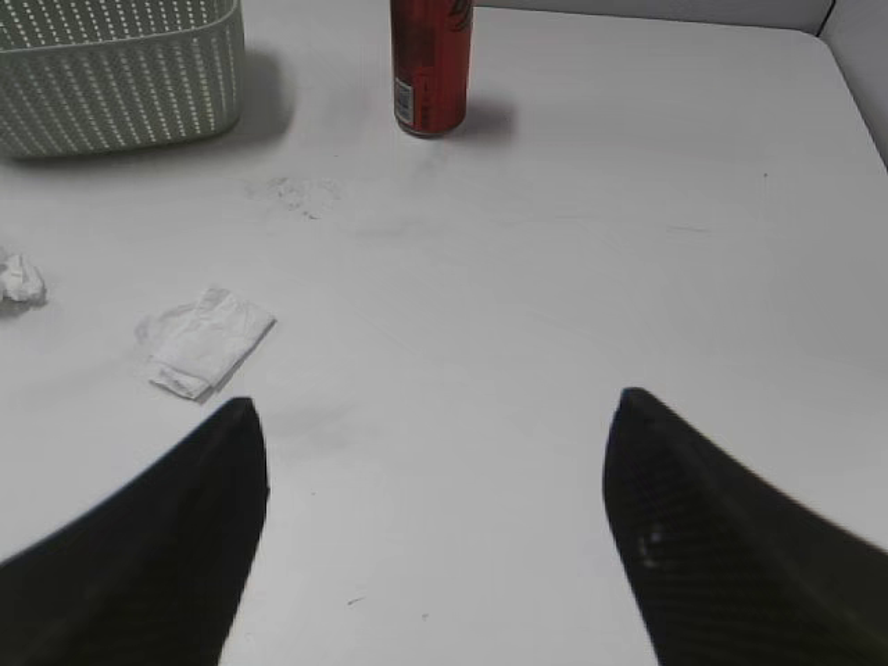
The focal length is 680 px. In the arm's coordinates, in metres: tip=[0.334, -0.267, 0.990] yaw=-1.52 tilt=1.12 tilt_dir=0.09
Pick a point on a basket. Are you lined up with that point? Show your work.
Basket: at (126, 77)
Where the gripper would land if lowered straight down: below the picture
Offset right in the picture ≈ -0.199 m
Offset up in the picture ≈ 0.334 m
Picture right, in the arm's axes = (cos(yaw), sin(yaw)) = (cos(-1.52), sin(-1.52)) = (0.051, -0.999)
Picture up, in the arm's axes = (-sin(yaw), cos(yaw)) = (0.999, 0.051)
Move = offset right × picture right + offset up × picture up = -0.199 × (0.051, -0.999) + 0.334 × (0.999, 0.051) = (0.324, 0.216) m
New position = tip + move = (0.334, -0.267) + (0.324, 0.216) = (0.658, -0.051) m
Length of the move = √(0.324² + 0.216²) = 0.389 m
Lined up (within 0.02 m)? 0.389 ≥ 0.02, so no
